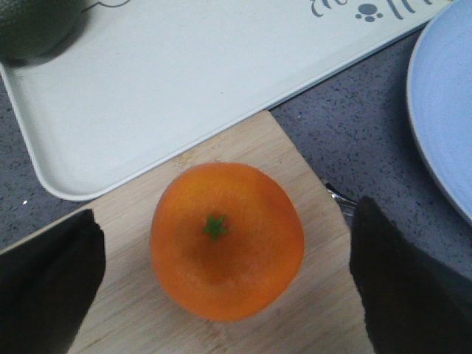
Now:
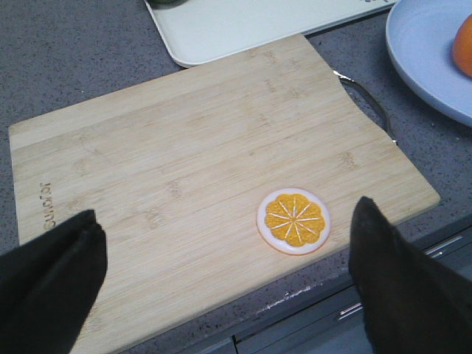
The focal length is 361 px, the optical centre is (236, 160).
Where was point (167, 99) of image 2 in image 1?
hidden
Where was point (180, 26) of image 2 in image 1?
[61, 100]
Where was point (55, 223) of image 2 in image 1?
out of view
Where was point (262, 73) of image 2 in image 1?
hidden
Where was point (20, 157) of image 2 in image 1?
out of view
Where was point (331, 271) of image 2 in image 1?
out of view
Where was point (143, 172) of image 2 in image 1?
out of view
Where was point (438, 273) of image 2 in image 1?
on the gripper
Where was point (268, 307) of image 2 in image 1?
out of view
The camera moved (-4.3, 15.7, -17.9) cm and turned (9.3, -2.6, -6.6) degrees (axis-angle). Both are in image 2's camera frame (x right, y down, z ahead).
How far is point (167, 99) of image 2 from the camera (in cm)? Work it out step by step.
Same point in image 1: hidden, so can't triangulate
Estimated depth ≈ 37.3 cm
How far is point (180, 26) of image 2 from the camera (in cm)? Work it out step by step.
Same point in image 1: (61, 100)
Lens distortion: small
Corrected for the turn = (61, 100) rotated by (-9.3, 2.6, 6.6) degrees = (88, 142)
Disparity in y = 142 − 26 = 116 px
Pixels from centre = 142 − 160 = -18 px
Depth = (focal length × move down − pixels from centre × move ahead) ÷ disparity = (361 × 15.7 − (-18) × (-17.9)) ÷ 116 = (5667.7 − 322.2) ÷ 116 = 5345.5 ÷ 116 = 46.1 cm
